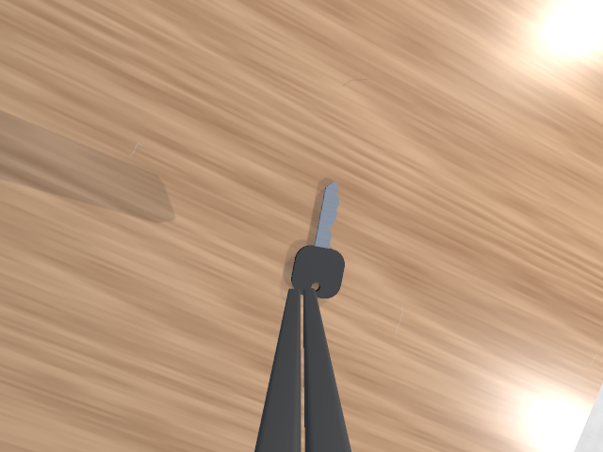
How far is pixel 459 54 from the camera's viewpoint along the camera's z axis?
0.178m

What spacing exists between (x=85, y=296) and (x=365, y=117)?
0.467 feet

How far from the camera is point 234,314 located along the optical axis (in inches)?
6.54

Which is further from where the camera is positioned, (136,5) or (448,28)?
(448,28)

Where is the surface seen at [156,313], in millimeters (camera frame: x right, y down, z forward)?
(-61, 37, 161)

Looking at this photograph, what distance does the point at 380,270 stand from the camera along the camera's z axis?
0.576 feet

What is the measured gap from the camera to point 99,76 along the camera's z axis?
0.155 meters

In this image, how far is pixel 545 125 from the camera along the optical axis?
0.610ft

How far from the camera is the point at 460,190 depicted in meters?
0.180

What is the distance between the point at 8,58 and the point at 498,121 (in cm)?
21.3

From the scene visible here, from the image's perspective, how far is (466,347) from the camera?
184 mm

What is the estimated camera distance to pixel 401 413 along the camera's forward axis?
7.08 inches

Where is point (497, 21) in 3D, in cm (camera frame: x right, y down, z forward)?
(9.2, -9.6, 18.0)

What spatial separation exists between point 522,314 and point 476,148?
8.5 centimetres

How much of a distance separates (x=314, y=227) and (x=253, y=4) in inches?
3.91

